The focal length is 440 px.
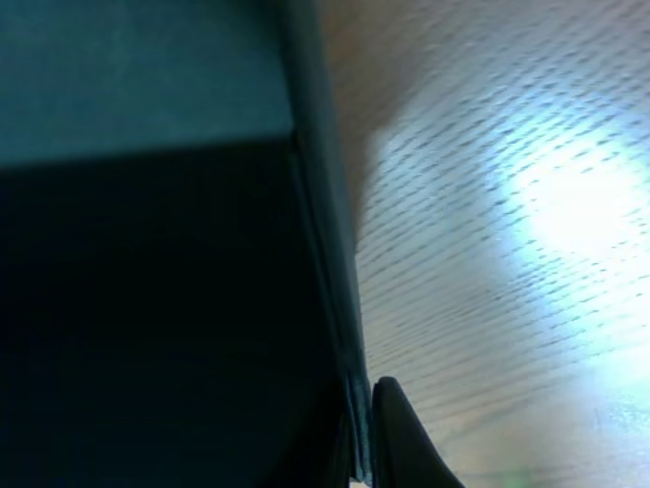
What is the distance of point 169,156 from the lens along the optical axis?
5.43 inches

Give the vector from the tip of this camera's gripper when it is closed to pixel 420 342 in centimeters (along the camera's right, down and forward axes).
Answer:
(3.2, 0.6, 8.1)

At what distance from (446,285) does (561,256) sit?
1.55 inches

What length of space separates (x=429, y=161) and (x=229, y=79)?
0.060 meters

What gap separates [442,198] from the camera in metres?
0.133

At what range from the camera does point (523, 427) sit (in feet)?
0.673

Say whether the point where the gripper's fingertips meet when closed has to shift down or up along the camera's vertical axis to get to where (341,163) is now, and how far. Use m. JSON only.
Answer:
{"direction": "up", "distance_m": 0.058}

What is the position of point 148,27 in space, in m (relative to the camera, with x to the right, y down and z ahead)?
(-0.044, -0.055, 0.114)

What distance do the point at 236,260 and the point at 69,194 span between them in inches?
2.30

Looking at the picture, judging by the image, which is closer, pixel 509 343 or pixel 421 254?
pixel 421 254

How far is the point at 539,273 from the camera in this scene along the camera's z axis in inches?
5.71

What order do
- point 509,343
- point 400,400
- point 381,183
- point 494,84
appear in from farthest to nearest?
point 509,343
point 381,183
point 494,84
point 400,400

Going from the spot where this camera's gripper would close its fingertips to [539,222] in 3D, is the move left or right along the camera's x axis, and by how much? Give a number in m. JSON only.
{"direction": "right", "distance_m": 0.061}

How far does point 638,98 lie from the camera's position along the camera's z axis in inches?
4.16

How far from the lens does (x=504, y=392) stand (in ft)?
0.621

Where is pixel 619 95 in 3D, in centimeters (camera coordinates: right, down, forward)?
(7.5, -3.8, 10.6)

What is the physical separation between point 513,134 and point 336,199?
55 millimetres

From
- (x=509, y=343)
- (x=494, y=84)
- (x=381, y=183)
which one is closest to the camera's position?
(x=494, y=84)

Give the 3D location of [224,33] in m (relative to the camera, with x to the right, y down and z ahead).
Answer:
(-0.025, -0.053, 0.113)

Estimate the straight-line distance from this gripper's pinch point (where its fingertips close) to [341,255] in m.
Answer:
0.061

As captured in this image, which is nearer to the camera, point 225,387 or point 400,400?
point 400,400

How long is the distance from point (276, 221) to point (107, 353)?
0.100 meters

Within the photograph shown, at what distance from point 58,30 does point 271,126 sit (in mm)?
58

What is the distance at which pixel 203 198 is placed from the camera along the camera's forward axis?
14.5 cm

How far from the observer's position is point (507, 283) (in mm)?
150

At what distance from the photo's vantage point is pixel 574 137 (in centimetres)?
11.4

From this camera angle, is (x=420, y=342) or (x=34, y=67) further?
(x=420, y=342)
